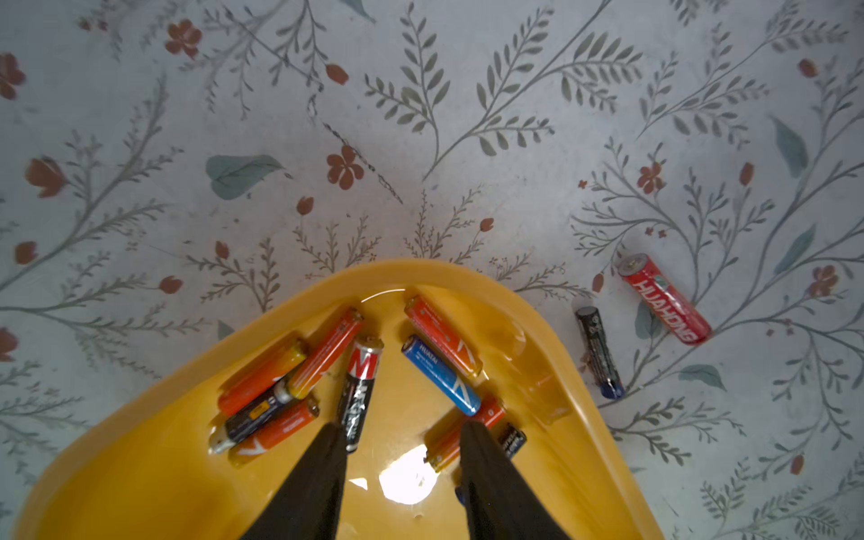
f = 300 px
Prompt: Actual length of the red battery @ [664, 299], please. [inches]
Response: 2.1 inches.

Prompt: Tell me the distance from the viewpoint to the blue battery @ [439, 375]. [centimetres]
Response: 13.8 centimetres.

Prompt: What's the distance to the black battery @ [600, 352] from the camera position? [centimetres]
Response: 14.5 centimetres.

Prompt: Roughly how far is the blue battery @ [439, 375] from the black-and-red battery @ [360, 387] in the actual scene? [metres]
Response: 0.036 metres.

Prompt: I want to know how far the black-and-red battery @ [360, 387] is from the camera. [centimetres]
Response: 13.5 centimetres.

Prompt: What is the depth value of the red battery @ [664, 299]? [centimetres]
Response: 14.3 centimetres.

